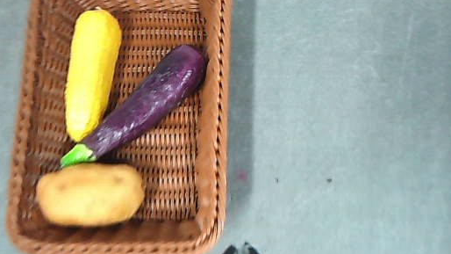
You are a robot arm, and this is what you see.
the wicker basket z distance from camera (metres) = 0.38
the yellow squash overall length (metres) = 0.13
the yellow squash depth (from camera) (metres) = 0.38
